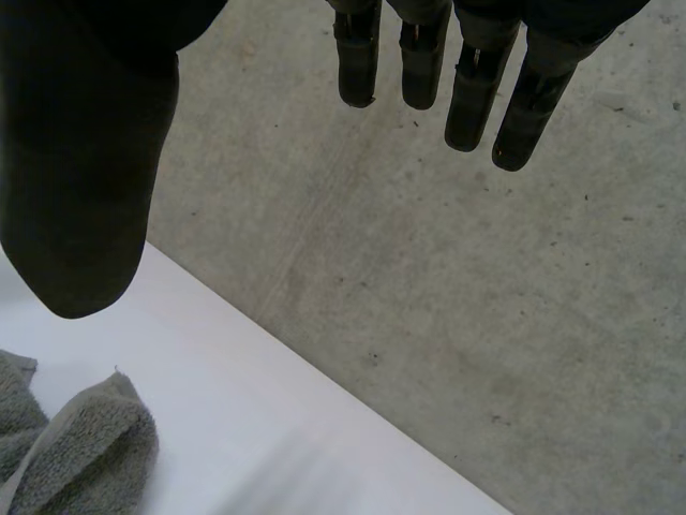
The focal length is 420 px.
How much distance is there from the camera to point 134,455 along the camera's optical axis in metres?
0.282

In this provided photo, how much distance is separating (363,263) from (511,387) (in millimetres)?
290

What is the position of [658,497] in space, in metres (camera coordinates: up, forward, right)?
(-0.329, 0.567, 0.432)

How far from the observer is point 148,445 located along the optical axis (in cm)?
29.5

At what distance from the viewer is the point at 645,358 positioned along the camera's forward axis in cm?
56.4

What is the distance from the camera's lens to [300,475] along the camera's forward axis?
0.514 meters

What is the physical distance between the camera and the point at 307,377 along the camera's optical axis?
0.682 m

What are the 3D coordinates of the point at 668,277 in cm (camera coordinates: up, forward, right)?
(-3.1, 55.1, 43.3)

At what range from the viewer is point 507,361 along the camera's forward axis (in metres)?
0.621

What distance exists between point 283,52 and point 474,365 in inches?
23.51

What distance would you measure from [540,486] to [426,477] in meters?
0.172

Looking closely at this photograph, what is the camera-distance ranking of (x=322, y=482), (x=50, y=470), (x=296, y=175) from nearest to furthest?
(x=50, y=470)
(x=322, y=482)
(x=296, y=175)

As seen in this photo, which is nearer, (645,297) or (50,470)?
(50,470)

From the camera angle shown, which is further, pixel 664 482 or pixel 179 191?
pixel 179 191

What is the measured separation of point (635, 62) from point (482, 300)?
37.4 cm

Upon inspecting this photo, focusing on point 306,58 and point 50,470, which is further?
point 306,58

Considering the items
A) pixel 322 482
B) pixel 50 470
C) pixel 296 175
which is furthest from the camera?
pixel 296 175

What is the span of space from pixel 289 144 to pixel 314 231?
15.5 cm

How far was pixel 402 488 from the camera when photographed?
569mm

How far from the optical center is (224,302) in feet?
2.490

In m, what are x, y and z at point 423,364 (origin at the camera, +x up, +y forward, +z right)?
(-0.173, 0.662, 0.133)

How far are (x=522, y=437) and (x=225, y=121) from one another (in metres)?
0.710

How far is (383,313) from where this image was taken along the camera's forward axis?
2.230ft
